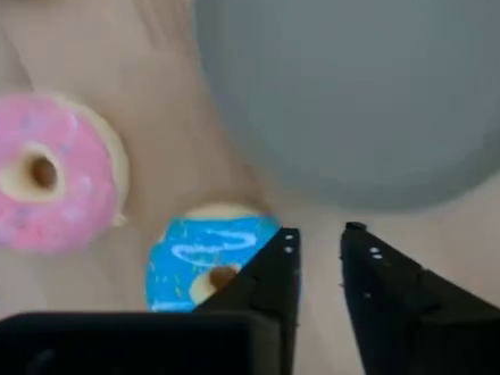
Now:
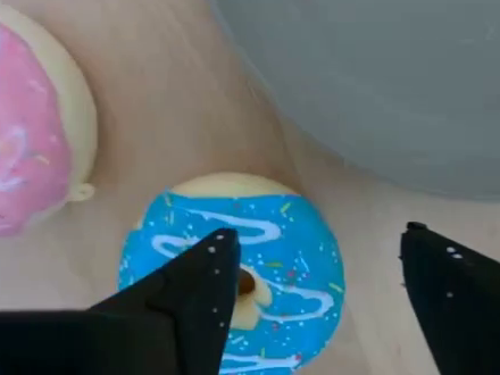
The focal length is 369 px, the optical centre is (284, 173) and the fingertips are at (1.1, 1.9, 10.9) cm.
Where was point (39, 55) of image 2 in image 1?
[98, 131]
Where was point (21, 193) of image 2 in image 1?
[83, 222]
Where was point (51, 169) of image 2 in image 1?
[103, 205]
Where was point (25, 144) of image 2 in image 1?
[89, 189]
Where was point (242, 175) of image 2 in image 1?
[230, 203]
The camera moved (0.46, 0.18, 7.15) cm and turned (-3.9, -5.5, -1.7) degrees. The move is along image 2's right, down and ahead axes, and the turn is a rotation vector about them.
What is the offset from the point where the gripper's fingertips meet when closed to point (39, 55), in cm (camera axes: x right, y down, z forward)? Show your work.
In image 1: (98, 131)
Lens distortion: small
Corrected for the turn = (98, 131) rotated by (3.9, 5.5, 1.7) degrees = (140, 103)
Shift in x = 140 - 39 = 101 px
Pixels from centre = 140 - 284 = -144 px
Depth = (focal length * move right - pixels from centre * move ahead) / shift = (369 * 0.46 - (-144) * 7.15) / 101 = (169.74 - (-1029.6)) / 101 = 1199.34 / 101 = 11.9 cm
Right of the camera = (x - centre x) * depth / focal length = (39 - 284) * 11.9 / 369 = -7.9 cm
Down from the camera = (y - centre y) * depth / focal length = (55 - 173) * 11.9 / 369 = -3.8 cm
Offset = (right, down, depth) - fingertips = (-7.9, -3.8, 11.9) - (1.1, 1.9, 10.9) = (-9.0, -5.7, 1.0) cm
If I closed now, would that point be between the fingertips? no
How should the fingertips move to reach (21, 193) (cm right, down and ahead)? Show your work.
In image 1: (83, 222)
Lens distortion: small
Corrected for the turn = (83, 222) rotated by (3.9, 5.5, 1.7) degrees = (127, 190)
Shift in x = 127 - 21 = 106 px
Pixels from centre = 127 - 284 = -157 px
Depth = (focal length * move right - pixels from centre * move ahead) / shift = (369 * 0.46 - (-157) * 7.15) / 106 = (169.74 - (-1122.55)) / 106 = 1292.29 / 106 = 12.2 cm
Right of the camera = (x - centre x) * depth / focal length = (21 - 284) * 12.2 / 369 = -8.7 cm
Down from the camera = (y - centre y) * depth / focal length = (193 - 173) * 12.2 / 369 = 0.7 cm
Offset = (right, down, depth) - fingertips = (-8.7, 0.7, 12.2) - (1.1, 1.9, 10.9) = (-9.8, -1.2, 1.3) cm
If I closed now, would that point be between the fingertips? no
